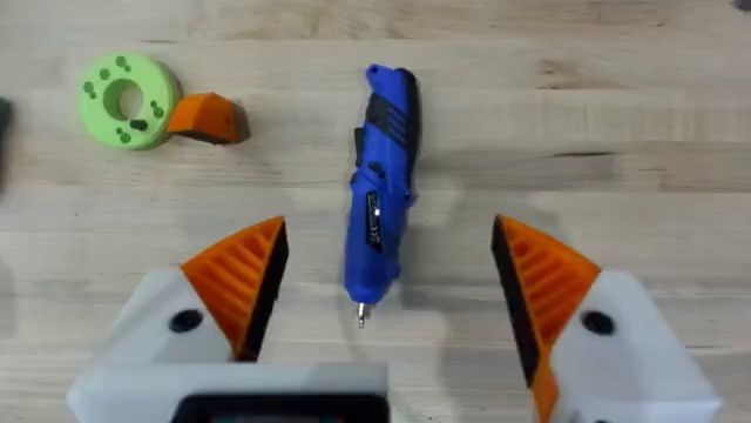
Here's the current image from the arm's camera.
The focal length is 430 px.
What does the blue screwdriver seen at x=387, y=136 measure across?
5.2 centimeters
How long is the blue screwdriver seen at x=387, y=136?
22.0 centimeters
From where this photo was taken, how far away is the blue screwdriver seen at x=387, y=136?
35.7 centimeters
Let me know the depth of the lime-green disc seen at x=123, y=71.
38.5 centimeters
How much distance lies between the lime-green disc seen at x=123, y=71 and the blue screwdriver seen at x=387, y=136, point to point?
24.6 centimeters
